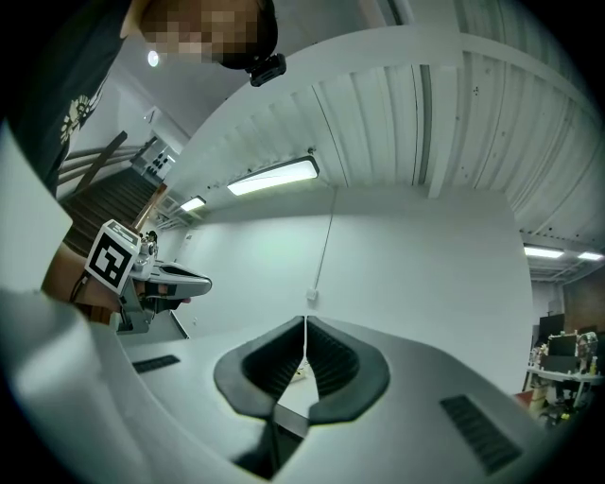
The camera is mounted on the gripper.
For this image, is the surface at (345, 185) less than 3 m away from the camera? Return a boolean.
true
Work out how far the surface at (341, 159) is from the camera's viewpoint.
~1.32 m
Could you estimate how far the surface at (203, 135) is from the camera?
~1.08 m
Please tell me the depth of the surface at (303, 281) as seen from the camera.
~1.32 m
